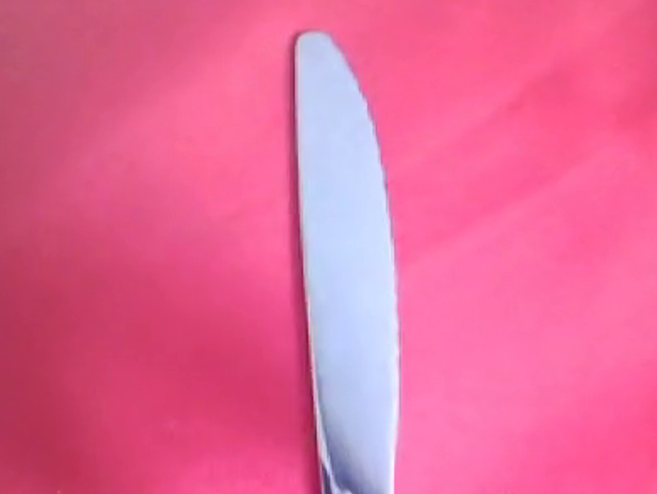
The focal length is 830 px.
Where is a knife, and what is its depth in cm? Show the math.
Position in the image: (349, 300)
Edges: (313, 405), (397, 399)
Size in pixels = √((397 - 313)² + (405 - 399)²) = 84 px
True size ≈ 1.6 cm
Distance from the camera = focal length × true size / size in pixels = 830 × 1.6 / 84 = 15.8 cm
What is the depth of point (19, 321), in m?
0.152
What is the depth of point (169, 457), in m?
0.149
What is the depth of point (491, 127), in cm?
16.5
